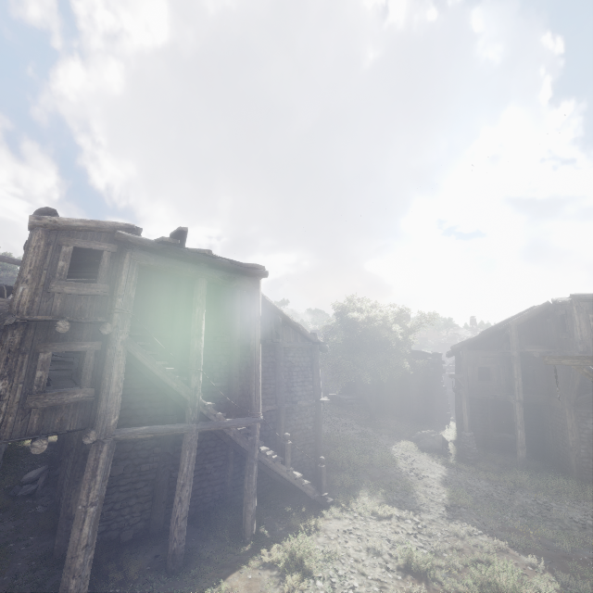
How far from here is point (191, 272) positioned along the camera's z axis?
9875 mm

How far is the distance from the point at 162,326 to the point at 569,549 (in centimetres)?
1599

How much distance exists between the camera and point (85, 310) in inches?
320

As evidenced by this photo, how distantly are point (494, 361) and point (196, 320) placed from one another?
20056 mm

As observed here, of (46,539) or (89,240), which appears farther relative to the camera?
(46,539)

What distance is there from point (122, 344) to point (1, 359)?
2.44m

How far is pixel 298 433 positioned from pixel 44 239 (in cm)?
1232

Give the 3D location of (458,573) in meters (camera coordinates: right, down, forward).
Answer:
(4.71, 8.05, 8.63)

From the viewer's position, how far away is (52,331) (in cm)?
759

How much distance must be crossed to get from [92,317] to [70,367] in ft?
25.2

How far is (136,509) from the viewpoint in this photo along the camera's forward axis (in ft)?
32.0

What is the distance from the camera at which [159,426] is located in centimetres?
863

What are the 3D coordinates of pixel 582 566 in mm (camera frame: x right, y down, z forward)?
(8759, 8277, 9086)

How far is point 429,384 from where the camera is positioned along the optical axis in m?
31.2

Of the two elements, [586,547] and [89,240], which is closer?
[89,240]

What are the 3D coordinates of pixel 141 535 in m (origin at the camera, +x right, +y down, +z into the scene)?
(-5.10, 7.85, 9.75)

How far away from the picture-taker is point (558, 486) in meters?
14.1

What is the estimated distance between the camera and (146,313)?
10922mm

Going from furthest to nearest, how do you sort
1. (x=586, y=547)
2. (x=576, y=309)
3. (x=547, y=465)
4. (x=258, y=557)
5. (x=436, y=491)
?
(x=547, y=465) > (x=576, y=309) > (x=436, y=491) > (x=586, y=547) > (x=258, y=557)

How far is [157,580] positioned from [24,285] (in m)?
8.41

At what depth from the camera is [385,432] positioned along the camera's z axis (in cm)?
2186

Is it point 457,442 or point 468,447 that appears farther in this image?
point 457,442

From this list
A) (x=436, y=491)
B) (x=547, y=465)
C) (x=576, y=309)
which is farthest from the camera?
(x=547, y=465)
